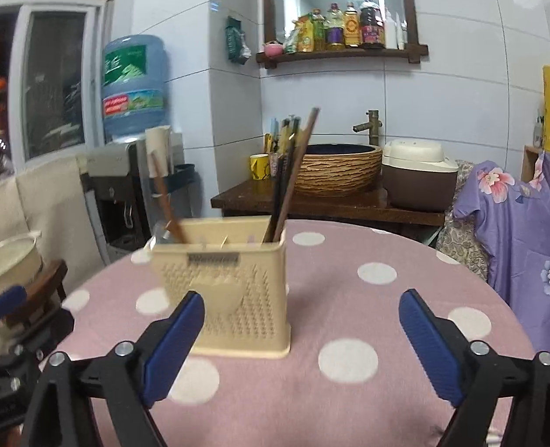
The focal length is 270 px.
At what distance from the camera does the rice cooker at (419, 176) appear?
[1] 24.8 inches
[2] 37.6 inches
Answer: [1]
Which of the pink dotted round table at (367, 417) and the spot at pixel (239, 50) is the camera farther from?
[1] the pink dotted round table at (367, 417)
[2] the spot at pixel (239, 50)
Answer: [2]
What distance is the cream plastic utensil basket at (231, 290) from the camera at?
[1] 18.5 inches
[2] 5.6 inches
[3] 10.2 inches
[4] 3.1 inches
Answer: [3]
Give an estimate of the distance between the spot at pixel (337, 244) and the cream plastic utensil basket at (231, 290).
[1] 29.3 inches
[2] 13.7 inches
Answer: [2]
Camera distance of the spot at pixel (500, 120)?
[1] 134.1 inches
[2] 31.5 inches
[3] 15.3 inches
[4] 65.0 inches
Answer: [2]
Between the spot at pixel (89, 340) and the spot at pixel (79, 140), which is at greater depth?
[1] the spot at pixel (89, 340)
[2] the spot at pixel (79, 140)
Answer: [2]
Of the two, the spot at pixel (296, 438) and the spot at pixel (337, 244), which one is farther back?
[1] the spot at pixel (296, 438)
[2] the spot at pixel (337, 244)
Answer: [2]
